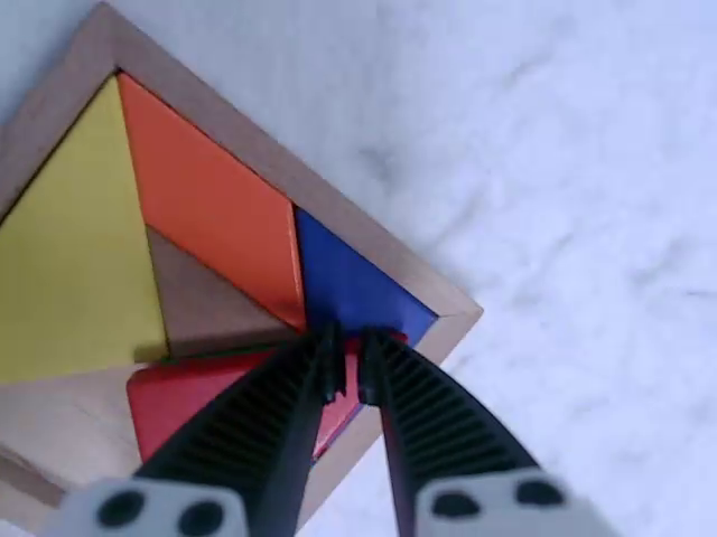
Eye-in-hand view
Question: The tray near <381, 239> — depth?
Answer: approx. 13 cm

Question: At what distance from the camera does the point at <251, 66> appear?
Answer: approx. 12 cm

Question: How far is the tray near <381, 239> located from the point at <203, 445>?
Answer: approx. 7 cm

